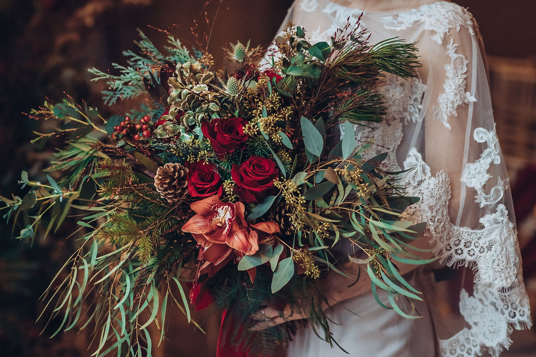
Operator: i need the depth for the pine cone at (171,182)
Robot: around 56.6cm
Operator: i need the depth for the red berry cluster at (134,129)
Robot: around 61.7cm
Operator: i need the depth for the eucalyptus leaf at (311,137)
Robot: around 52.8cm
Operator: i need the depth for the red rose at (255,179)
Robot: around 53.6cm
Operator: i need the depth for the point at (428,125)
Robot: around 67.4cm
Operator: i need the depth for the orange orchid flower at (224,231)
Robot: around 53.9cm
